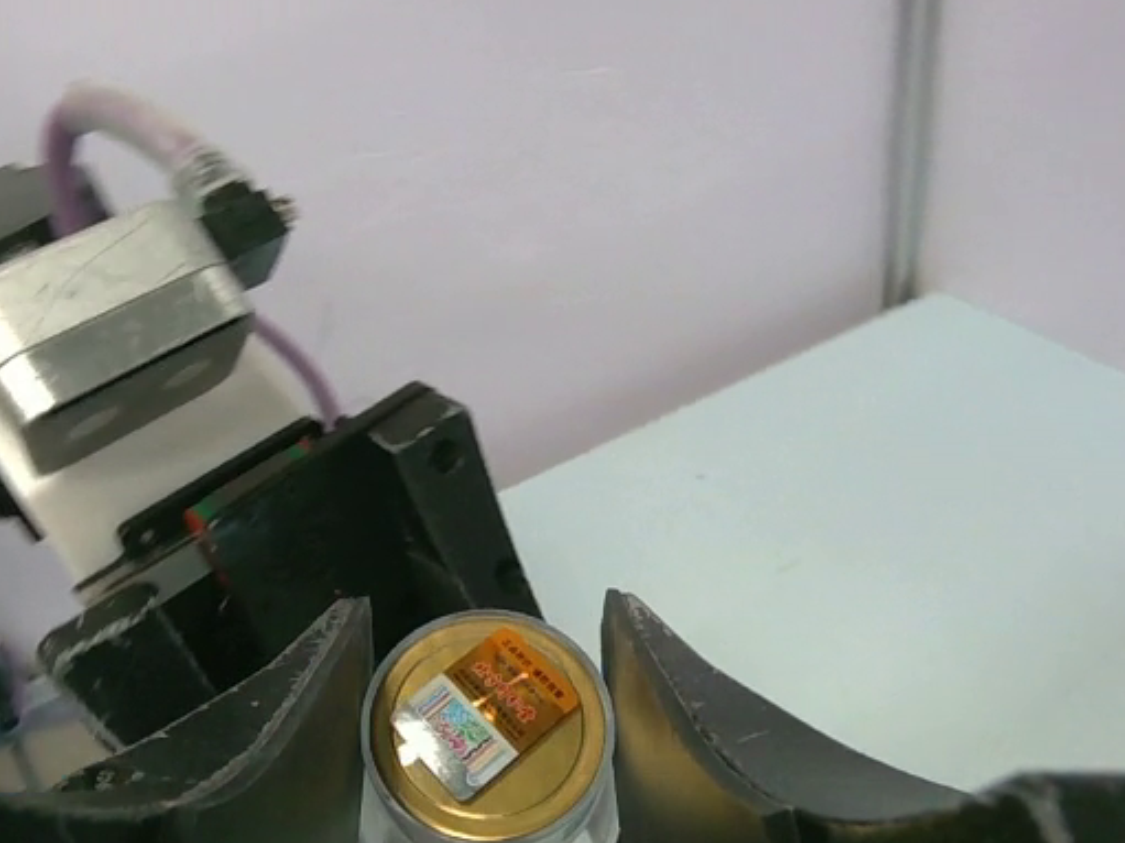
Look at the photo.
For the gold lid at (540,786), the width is 3.6 cm.
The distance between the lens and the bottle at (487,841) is 12.1 cm.
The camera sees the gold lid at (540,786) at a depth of 12.4 cm.
